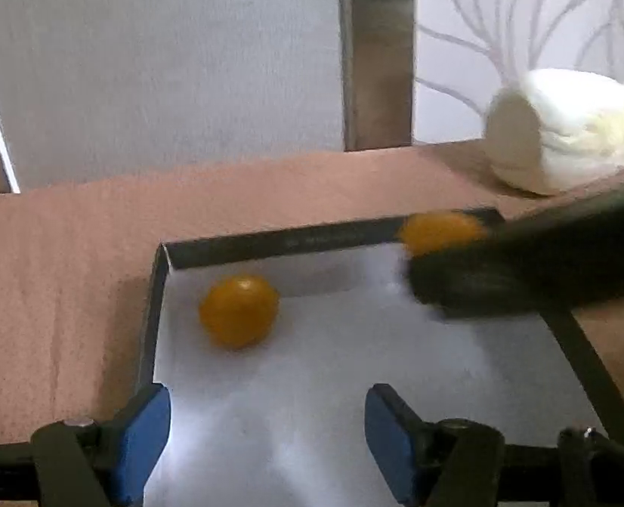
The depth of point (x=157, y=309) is 9.6 inches.
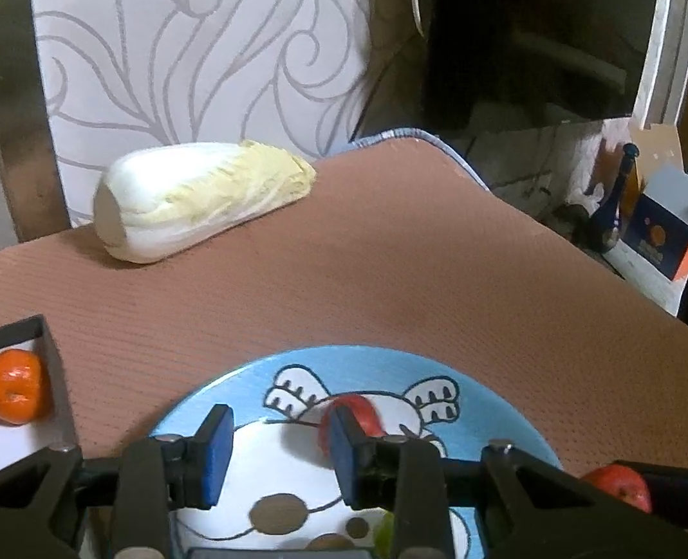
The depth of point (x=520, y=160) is 38.9 inches.
